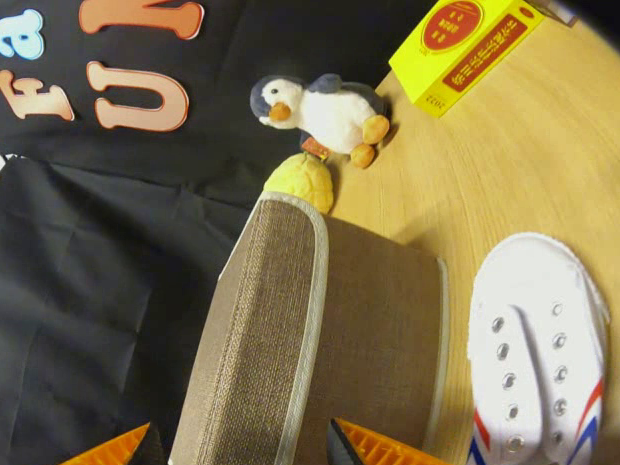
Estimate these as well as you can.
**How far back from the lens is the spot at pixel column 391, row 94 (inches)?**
about 20.6 inches

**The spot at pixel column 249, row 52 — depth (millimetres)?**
about 623 millimetres

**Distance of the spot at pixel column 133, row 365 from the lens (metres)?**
about 0.845 metres

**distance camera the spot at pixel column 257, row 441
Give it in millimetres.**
about 123 millimetres

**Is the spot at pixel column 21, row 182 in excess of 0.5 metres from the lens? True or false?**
true

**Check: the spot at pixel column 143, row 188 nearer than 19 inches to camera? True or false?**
false

